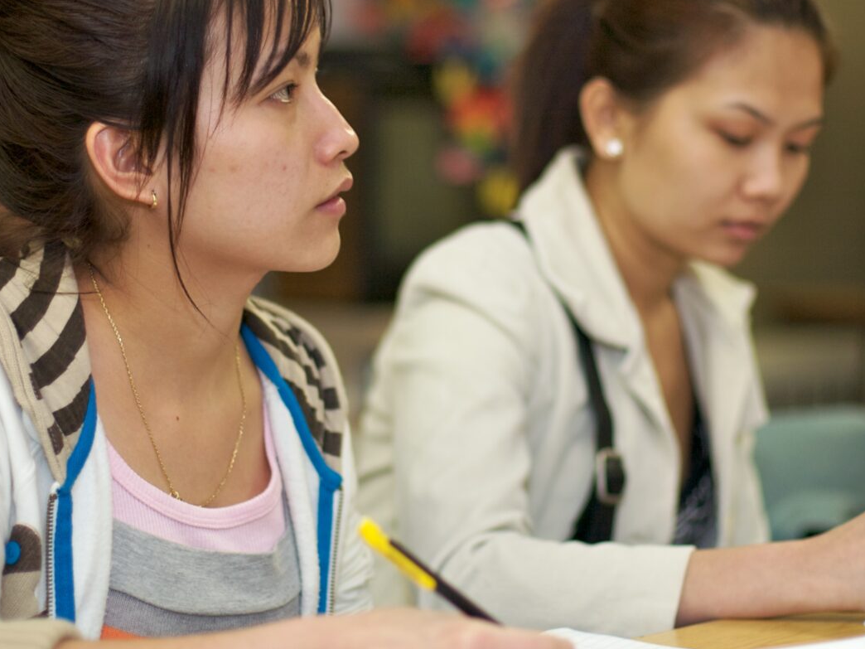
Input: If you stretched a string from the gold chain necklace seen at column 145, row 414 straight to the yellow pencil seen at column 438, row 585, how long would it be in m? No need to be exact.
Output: 0.4 m.
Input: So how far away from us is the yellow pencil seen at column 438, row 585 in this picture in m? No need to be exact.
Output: 1.3 m.
